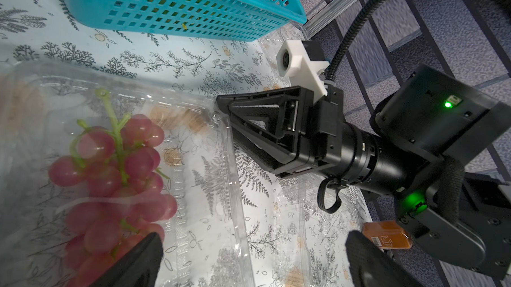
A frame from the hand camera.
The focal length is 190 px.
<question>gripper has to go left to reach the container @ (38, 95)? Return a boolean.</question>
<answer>true</answer>
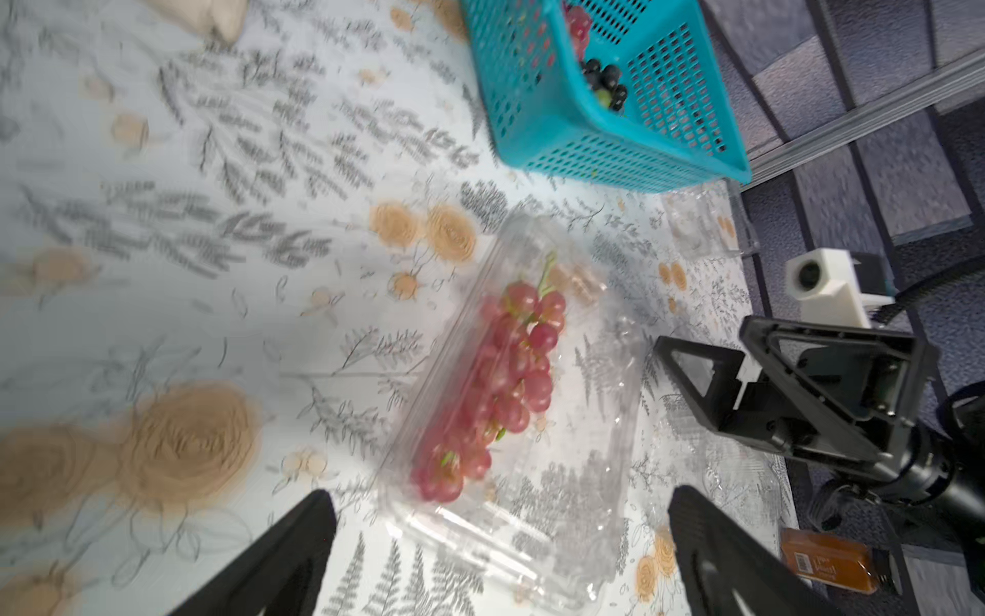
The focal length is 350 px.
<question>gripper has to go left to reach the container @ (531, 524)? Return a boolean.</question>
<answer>false</answer>
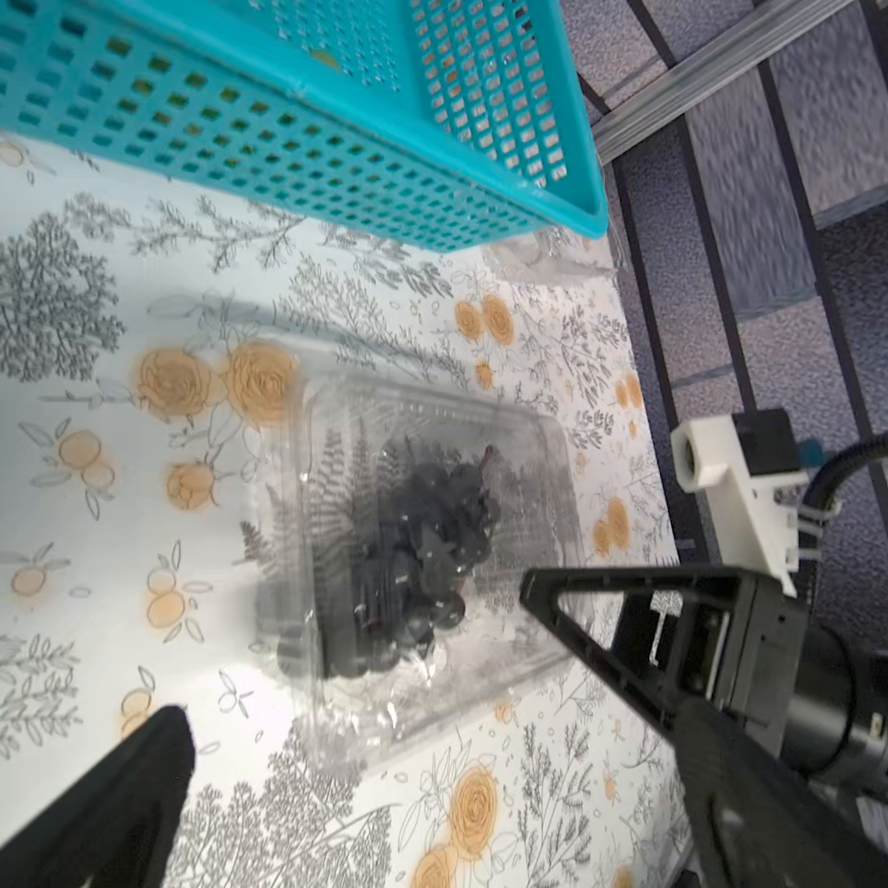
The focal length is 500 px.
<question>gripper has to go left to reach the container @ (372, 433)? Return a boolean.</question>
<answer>true</answer>
